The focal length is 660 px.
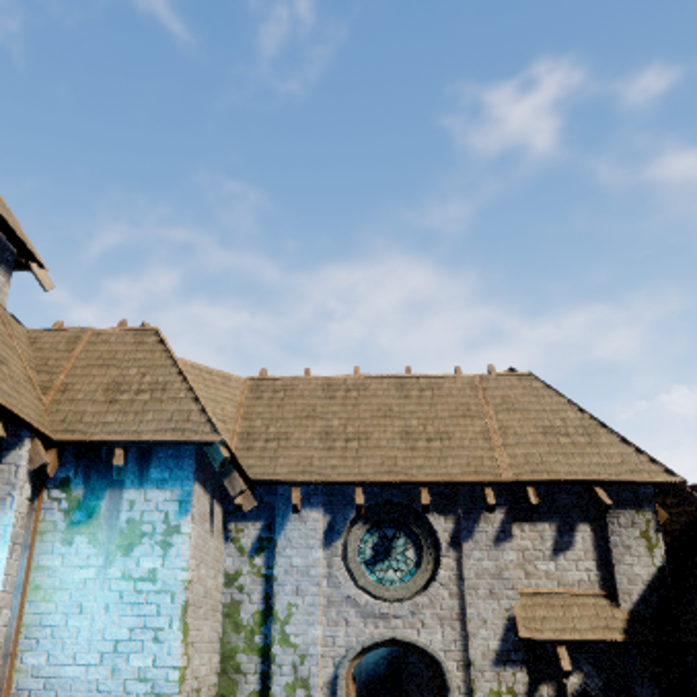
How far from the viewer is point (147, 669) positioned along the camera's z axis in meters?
9.99

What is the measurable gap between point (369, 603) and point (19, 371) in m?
8.11

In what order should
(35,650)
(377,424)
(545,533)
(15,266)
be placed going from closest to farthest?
1. (35,650)
2. (545,533)
3. (377,424)
4. (15,266)

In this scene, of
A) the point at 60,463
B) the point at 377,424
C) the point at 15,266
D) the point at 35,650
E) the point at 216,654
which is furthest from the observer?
the point at 15,266

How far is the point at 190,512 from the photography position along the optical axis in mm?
11056

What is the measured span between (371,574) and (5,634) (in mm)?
7062

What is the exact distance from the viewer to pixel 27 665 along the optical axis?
32.8ft

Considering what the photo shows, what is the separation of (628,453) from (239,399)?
28.9ft

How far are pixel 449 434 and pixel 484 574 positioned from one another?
123 inches

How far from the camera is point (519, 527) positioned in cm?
1388

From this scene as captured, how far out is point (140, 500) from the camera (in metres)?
11.1

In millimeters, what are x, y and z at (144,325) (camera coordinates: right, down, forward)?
(-4648, -478, 14550)

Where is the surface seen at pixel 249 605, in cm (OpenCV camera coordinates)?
(-207, 532, 1319)

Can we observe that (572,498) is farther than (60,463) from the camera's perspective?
Yes

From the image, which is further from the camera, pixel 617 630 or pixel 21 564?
pixel 617 630

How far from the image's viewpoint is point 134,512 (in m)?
11.0

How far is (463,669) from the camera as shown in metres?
12.6

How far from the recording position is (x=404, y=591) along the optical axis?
1333 centimetres

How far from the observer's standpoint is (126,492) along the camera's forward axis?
11173 mm

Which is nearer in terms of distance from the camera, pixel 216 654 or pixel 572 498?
pixel 216 654

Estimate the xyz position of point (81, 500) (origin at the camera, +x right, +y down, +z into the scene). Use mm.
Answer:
(-4739, 2705, 11107)

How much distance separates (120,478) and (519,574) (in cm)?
813

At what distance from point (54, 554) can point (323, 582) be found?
5354 mm
